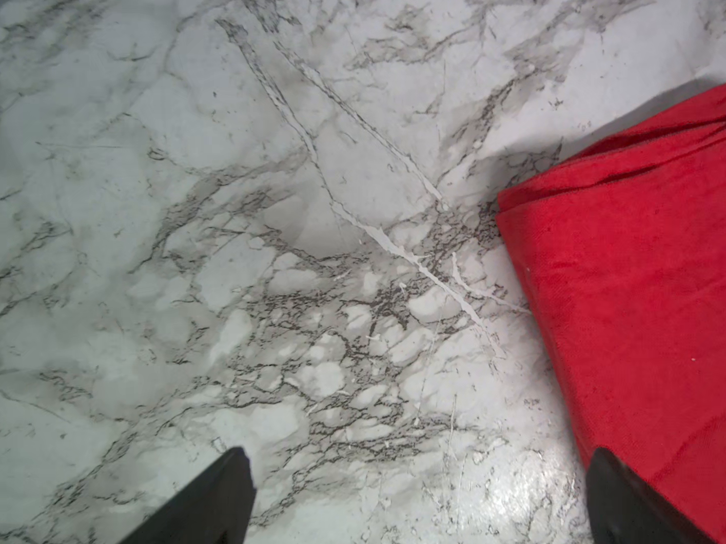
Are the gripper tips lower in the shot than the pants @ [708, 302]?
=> Yes
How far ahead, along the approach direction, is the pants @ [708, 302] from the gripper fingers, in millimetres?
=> 127 millimetres
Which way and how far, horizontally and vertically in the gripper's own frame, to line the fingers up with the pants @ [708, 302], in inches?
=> Right 7.6 inches / down 1.2 inches
